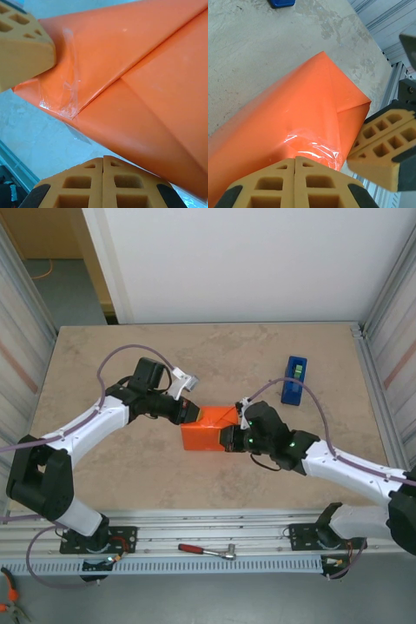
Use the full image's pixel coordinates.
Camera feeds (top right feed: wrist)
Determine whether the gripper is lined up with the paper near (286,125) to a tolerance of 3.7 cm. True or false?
True.
